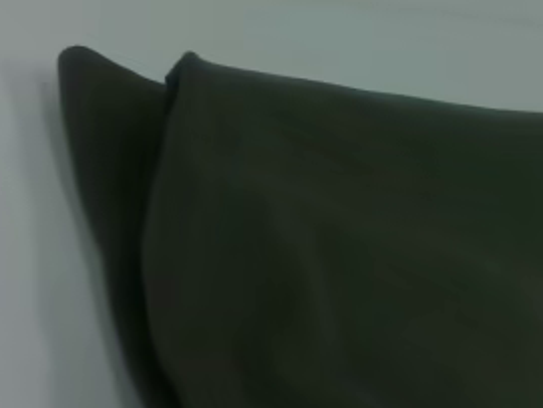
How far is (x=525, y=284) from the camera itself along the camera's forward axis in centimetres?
33.5

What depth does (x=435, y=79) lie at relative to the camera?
40.1 centimetres

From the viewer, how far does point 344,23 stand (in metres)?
0.40

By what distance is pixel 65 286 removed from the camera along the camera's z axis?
26.8cm

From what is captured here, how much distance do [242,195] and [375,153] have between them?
0.06m

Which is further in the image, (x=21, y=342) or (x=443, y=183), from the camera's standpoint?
(x=443, y=183)

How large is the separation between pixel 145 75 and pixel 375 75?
84 mm

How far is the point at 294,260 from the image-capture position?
294 mm

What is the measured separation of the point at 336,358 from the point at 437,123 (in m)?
0.12

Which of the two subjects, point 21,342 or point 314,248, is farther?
point 314,248

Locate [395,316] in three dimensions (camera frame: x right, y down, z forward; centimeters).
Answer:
(3.0, 2.8, 30.1)

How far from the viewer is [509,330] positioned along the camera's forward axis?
1.037 feet

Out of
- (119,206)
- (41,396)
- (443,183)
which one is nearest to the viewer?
(41,396)

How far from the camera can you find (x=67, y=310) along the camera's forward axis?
263 mm

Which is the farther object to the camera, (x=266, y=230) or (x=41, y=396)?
(x=266, y=230)

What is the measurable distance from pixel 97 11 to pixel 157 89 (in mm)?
40

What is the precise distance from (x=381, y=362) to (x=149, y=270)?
2.28 inches

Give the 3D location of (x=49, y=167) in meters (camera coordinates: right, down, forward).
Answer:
(-0.054, -0.009, 0.294)

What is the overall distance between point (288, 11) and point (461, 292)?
0.400 feet

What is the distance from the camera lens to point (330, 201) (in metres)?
0.32

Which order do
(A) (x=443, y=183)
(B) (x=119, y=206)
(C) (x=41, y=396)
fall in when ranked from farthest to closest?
(A) (x=443, y=183)
(B) (x=119, y=206)
(C) (x=41, y=396)

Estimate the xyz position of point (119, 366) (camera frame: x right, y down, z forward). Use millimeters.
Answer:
(-32, 35, 258)

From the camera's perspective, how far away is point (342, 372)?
0.27 m
